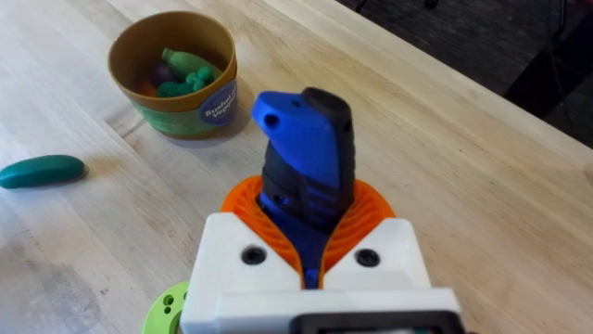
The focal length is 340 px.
Between the blue screwdriver at (306, 147) and the surface at (391, 179), how far is it?
(A) 304 mm
(B) 204 mm
(A)

how far apart the tan bucket at (176, 110) and the surface at (575, 240)
(A) 840 mm
(B) 486 mm
(B)

How far back from the lens is the green vegetable at (42, 171)?
(A) 100 mm
(B) 195 mm
(C) 52 mm
(D) 379 mm
(D)

Who is nearer to the camera, the blue screwdriver at (306, 147) or the tan bucket at (176, 110)?
(A) the blue screwdriver
(B) the tan bucket
(A)

Which is nearer to us in this shot, the surface at (326, 203) or the surface at (164, 278)?
(A) the surface at (326, 203)
(B) the surface at (164, 278)
(A)

At what distance from the camera does the surface at (97, 134) appear?
(A) 865 mm
(B) 219 mm
(C) 435 mm
(C)

